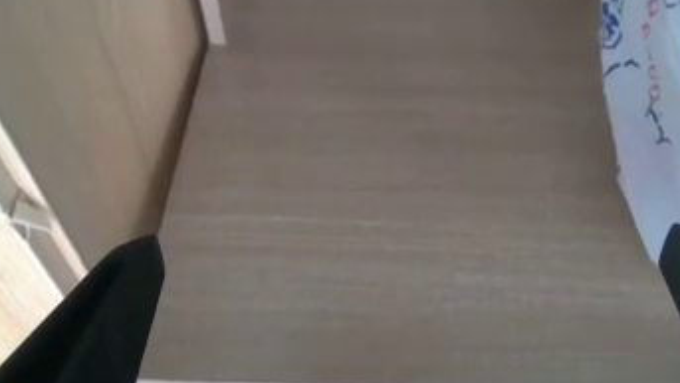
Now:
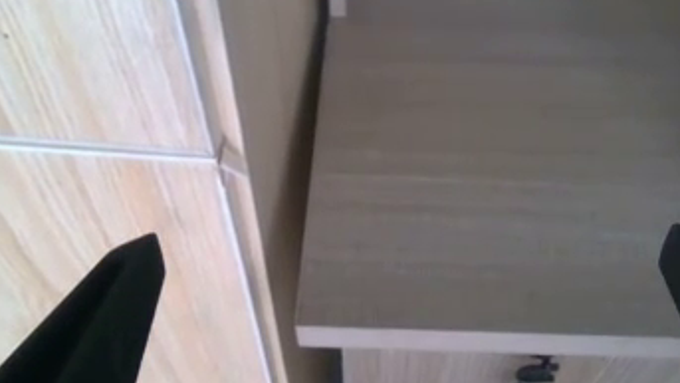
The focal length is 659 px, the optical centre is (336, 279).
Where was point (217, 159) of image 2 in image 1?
[8, 214]
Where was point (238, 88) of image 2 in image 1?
[24, 140]
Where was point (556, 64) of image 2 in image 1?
[438, 95]
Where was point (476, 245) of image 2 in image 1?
[324, 291]
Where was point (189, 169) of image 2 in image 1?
out of view
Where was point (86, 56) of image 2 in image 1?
out of view
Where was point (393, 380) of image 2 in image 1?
out of view
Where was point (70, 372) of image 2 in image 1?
on the gripper
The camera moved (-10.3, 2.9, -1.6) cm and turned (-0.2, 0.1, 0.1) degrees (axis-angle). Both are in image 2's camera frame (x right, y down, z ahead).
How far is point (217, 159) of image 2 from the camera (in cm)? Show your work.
Match in image 1: (8, 214)
Lens distortion: small
With the camera's turn undone = (8, 214) rotated by (0.2, -0.1, -0.1) degrees = (6, 212)
Disparity in x = 6 - 217 = -211 px
Pixels from centre = 6 - 336 = -330 px
Depth = (focal length * move right - pixels from centre * move ahead) / disparity = (659 * (-10.3) - (-330) * (-1.6)) / (-211) = (-6787.7 - 528) / (-211) = -7315.7 / (-211) = 34.7 cm
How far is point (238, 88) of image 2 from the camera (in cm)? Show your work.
Match in image 1: (24, 140)
Lens distortion: small
With the camera's turn undone = (24, 140) rotated by (0.2, -0.1, -0.1) degrees = (22, 138)
Disparity in x = 22 - 238 = -216 px
Pixels from centre = 22 - 336 = -314 px
Depth = (focal length * move right - pixels from centre * move ahead) / disparity = (659 * (-10.3) - (-314) * (-1.6)) / (-216) = (-6787.7 - 502.4) / (-216) = -7290.1 / (-216) = 33.8 cm
